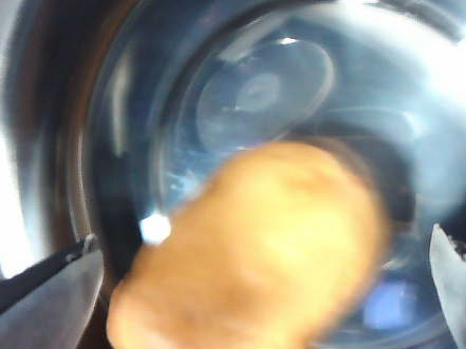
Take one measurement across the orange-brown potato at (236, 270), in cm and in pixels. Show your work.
Actual size ≈ 4.9 cm
Endpoints: (176, 214), (311, 340)
Apparent size = √((311 - 176)² + (340 - 214)²) = 185 px
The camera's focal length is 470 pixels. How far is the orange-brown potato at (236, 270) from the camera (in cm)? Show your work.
Distance from the camera = focal length × actual size / apparent size = 470 × 4.9 / 185 = 12.4 cm
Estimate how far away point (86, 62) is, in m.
0.17
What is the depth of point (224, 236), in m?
0.12
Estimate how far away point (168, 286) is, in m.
0.12
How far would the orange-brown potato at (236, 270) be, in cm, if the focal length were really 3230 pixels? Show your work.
Distance from the camera = focal length × actual size / apparent size = 3230 × 4.9 / 185 = 85.6 cm
